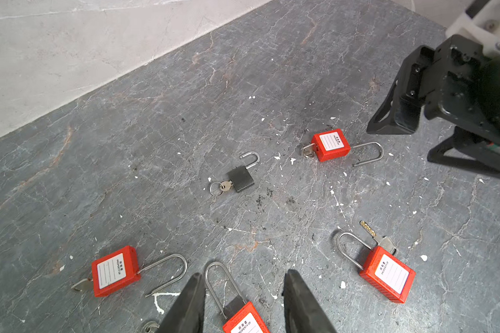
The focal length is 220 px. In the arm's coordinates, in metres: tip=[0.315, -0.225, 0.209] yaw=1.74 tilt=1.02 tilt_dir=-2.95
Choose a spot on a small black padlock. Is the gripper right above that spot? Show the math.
Small black padlock: pixel (241, 178)
Where the gripper would land: (247, 300)
Offset right in the image ≈ -0.007 m
Offset up in the image ≈ 0.145 m
Image right, in the arm's axes = (cos(yaw), sin(yaw)) = (cos(1.74), sin(1.74)) = (-0.168, 0.986)
Image up, in the arm's axes = (-sin(yaw), cos(yaw)) = (-0.986, -0.168)
Move = offset right · image right + offset up · image up = -0.007 · (-0.168, 0.986) + 0.145 · (-0.986, -0.168) = (-0.142, -0.031) m
Goal = tip + move = (0.315, -0.225) + (-0.142, -0.031) = (0.173, -0.256) m
Length of the move = √((-0.142)² + (-0.031)²) = 0.145 m
Lined up (within 0.02 m)? 0.145 ≥ 0.02, so no
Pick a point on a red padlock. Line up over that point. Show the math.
Red padlock: pixel (388, 274)
Where the gripper would land: (247, 300)
Offset right in the image ≈ 0.163 m
Offset up in the image ≈ 0.022 m
Image right, in the arm's axes = (cos(yaw), sin(yaw)) = (cos(1.74), sin(1.74)) = (-0.168, 0.986)
Image up, in the arm's axes = (-sin(yaw), cos(yaw)) = (-0.986, -0.168)
Move = offset right · image right + offset up · image up = 0.163 · (-0.168, 0.986) + 0.022 · (-0.986, -0.168) = (-0.049, 0.157) m
Goal = tip + move = (0.315, -0.225) + (-0.049, 0.157) = (0.266, -0.068) m
Length of the move = √((-0.049)² + 0.157²) = 0.164 m
Lined up before moving (within 0.02 m)? 0.164 ≥ 0.02, so no
